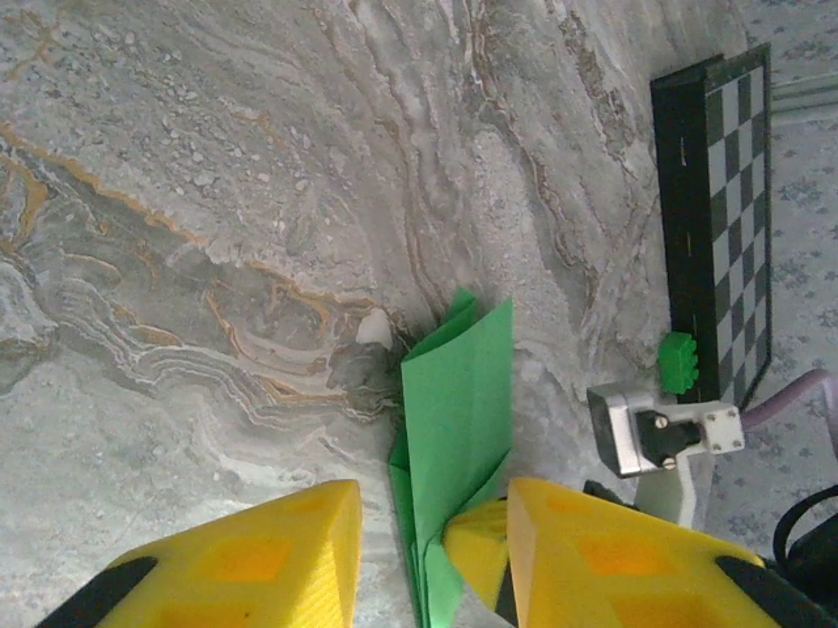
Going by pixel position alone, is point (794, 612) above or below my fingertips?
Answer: below
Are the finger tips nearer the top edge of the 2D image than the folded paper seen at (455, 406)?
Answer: no
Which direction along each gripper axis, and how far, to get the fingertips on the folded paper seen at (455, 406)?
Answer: right 1.2 centimetres, down 8.2 centimetres, forward 14.6 centimetres
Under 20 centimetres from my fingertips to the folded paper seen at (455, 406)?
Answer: yes
